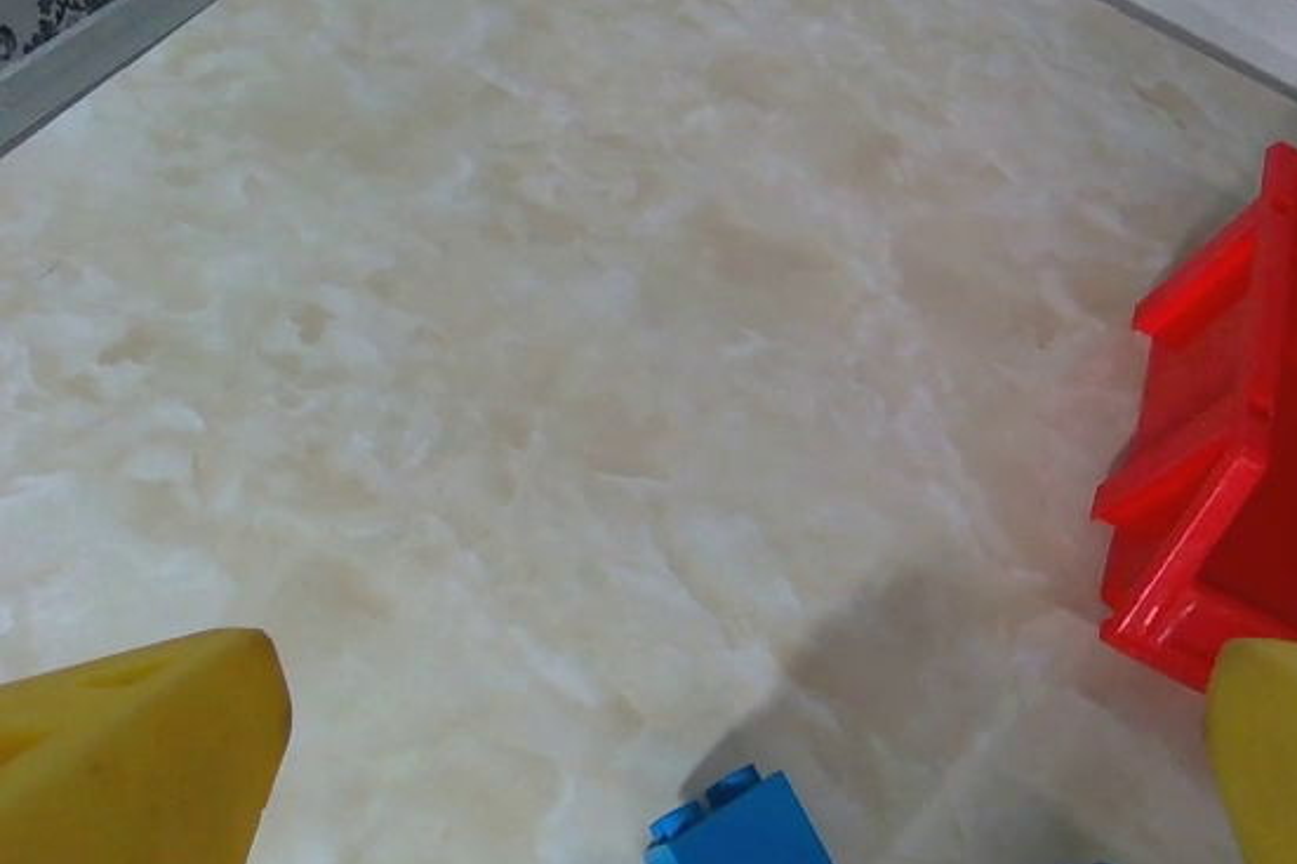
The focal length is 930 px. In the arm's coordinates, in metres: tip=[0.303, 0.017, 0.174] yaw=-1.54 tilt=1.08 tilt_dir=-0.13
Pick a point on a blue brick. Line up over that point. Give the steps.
Blue brick: pixel (749, 843)
Where the gripper would land: (540, 846)
Offset right in the image ≈ 0.042 m
Offset up in the image ≈ 0.000 m
Image right, in the arm's axes = (cos(yaw), sin(yaw)) = (cos(-1.54), sin(-1.54)) = (0.031, -1.000)
Image up, in the arm's axes = (-sin(yaw), cos(yaw)) = (1.000, 0.031)
Move = offset right × image right + offset up × image up = 0.042 × (0.031, -1.000) + 0.000 × (1.000, 0.031) = (0.001, -0.042) m
Goal = tip + move = (0.303, 0.017) + (0.001, -0.042) = (0.304, -0.025) m
Distance to move = √(0.001² + (-0.042)²) = 0.042 m
Already lined up (within 0.02 m)? 0.042 ≥ 0.02, so no
